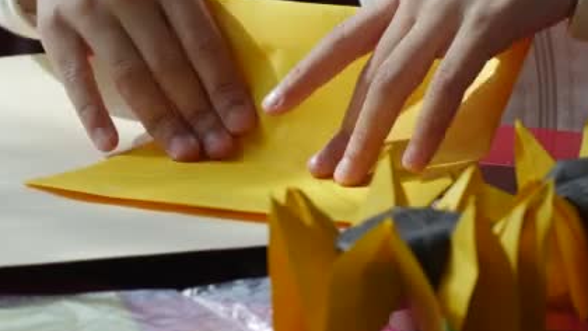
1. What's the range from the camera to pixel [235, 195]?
Approximately 89.7 centimetres
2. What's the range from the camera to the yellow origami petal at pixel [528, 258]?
Approximately 72.4 centimetres
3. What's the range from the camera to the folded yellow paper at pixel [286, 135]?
Approximately 96.8 centimetres
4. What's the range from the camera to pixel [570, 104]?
Approximately 118.2 centimetres
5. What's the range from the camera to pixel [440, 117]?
Approximately 92.6 centimetres
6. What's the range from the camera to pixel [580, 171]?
Approximately 77.5 centimetres
